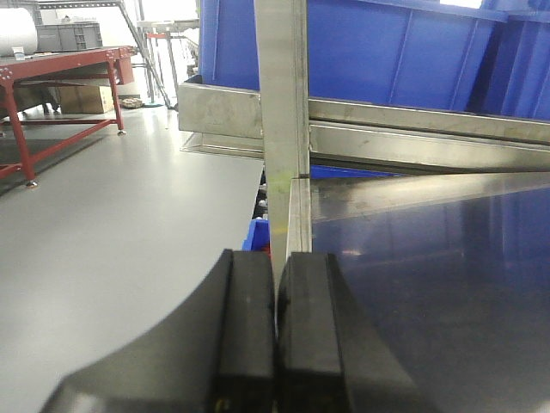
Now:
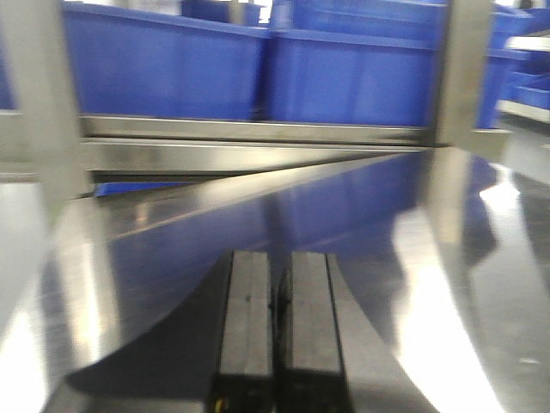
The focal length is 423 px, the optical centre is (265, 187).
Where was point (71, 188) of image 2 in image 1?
[291, 168]
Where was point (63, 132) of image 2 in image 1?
[293, 114]
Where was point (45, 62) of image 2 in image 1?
[290, 46]
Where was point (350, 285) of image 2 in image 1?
out of view
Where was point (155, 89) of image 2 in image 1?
[370, 74]
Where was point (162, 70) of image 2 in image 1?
[382, 56]
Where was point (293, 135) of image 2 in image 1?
[527, 133]
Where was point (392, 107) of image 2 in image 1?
out of view
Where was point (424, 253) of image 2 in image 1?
out of view
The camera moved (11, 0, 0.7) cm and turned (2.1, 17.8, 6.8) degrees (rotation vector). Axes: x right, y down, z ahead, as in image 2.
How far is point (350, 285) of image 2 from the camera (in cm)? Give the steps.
Same point in image 1: out of view, so can't triangulate
Depth: about 35.9 cm
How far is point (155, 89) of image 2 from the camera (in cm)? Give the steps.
Same point in image 1: (370, 74)
Lens distortion: small
Without the rotation = (370, 74) rotated by (-2.1, -17.8, -6.8) degrees = (224, 89)
Parallax in x = 224 - 155 = 69 px
Pixels from centre = 224 - 265 = -41 px
Depth = (focal length * move right - pixels from centre * move ahead) / parallax = (423 * 11 - (-41) * 0.7) / 69 = (4653 - (-28.7)) / 69 = 4681.7 / 69 = 67.9 cm
